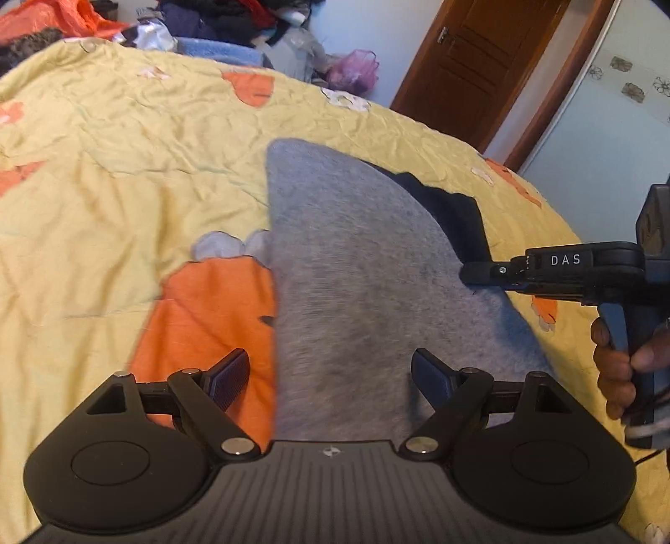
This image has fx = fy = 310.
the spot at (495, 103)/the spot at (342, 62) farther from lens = spot at (495, 103)
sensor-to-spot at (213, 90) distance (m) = 0.37
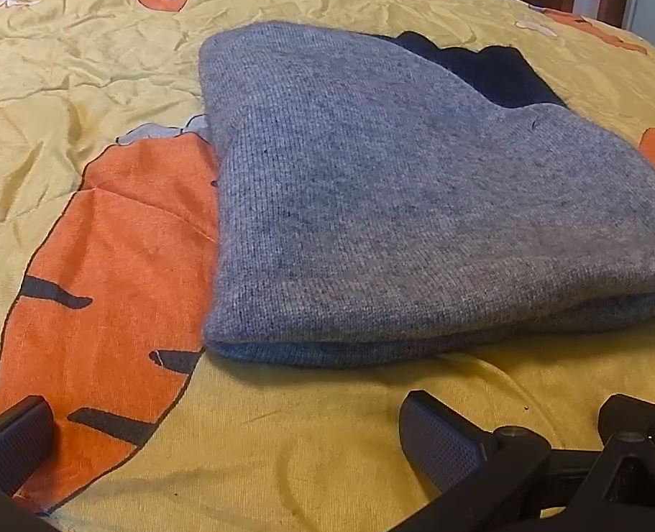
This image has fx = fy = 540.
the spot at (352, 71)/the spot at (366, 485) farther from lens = spot at (352, 71)
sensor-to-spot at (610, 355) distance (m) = 0.18
